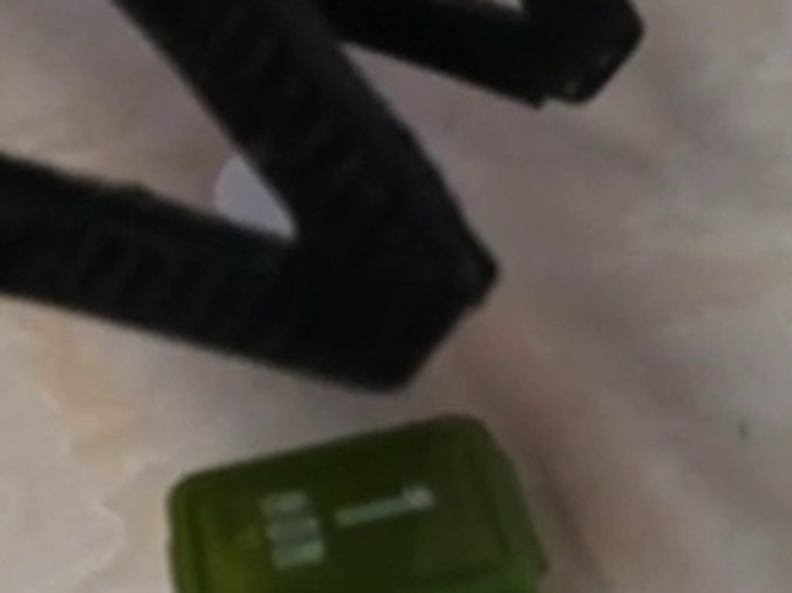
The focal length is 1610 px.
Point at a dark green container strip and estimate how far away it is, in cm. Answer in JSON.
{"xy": [339, 537], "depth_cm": 18.2}
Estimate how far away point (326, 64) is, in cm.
12.4
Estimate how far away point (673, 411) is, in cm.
22.1
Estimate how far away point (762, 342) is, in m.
0.228
